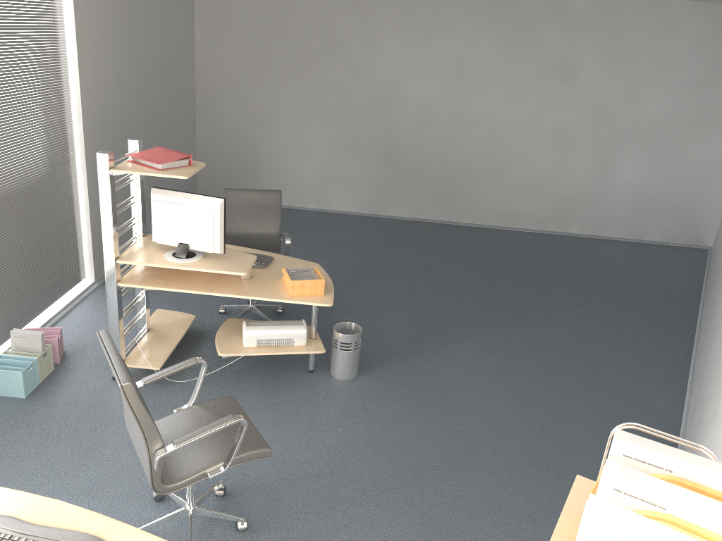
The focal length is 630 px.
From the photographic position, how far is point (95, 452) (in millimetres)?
3580

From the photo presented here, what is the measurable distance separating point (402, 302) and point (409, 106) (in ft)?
10.4

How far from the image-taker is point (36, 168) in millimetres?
4631

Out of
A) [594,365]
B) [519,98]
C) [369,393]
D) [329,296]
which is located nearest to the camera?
[329,296]

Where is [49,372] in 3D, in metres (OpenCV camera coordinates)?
(-2.13, 0.70, 4.29)

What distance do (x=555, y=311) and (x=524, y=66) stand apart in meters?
3.36

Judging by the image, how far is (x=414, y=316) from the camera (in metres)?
5.64

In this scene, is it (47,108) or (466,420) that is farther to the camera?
(47,108)

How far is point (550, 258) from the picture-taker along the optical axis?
24.5ft

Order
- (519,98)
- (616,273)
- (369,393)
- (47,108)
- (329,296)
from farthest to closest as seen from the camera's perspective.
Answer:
(519,98) → (616,273) → (47,108) → (369,393) → (329,296)

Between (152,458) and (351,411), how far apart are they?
1780mm

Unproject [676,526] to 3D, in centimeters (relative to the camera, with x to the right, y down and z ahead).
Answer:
(56, 45, 111)

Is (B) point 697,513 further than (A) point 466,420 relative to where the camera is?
No

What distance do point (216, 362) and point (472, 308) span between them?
251 cm

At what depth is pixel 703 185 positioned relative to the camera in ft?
26.7

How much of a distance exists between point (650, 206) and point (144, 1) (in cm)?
656

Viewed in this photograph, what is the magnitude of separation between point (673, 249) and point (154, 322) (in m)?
6.72

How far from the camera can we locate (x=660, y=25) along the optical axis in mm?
7461

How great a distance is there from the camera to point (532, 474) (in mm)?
3730

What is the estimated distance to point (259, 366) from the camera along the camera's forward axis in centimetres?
461

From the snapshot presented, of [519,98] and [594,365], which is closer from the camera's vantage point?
[594,365]

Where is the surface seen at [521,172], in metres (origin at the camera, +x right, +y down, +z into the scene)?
(2.10, -1.29, 8.18)

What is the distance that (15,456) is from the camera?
3493 millimetres
